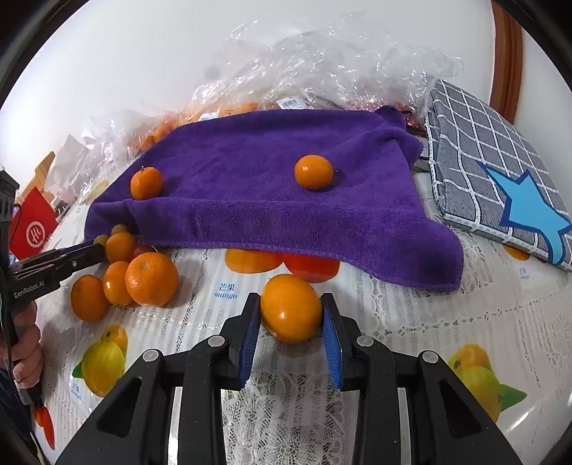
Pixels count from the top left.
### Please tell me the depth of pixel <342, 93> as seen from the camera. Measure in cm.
Somewhere near 28.3 cm.

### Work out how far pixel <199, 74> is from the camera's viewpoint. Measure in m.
Somewhere near 0.344 m.

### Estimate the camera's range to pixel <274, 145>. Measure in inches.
About 10.4 in from the camera.

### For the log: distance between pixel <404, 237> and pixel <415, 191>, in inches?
Around 1.7 in, point to point.

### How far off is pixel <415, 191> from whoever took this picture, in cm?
Estimated at 13.2 cm.

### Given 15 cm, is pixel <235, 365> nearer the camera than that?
Yes

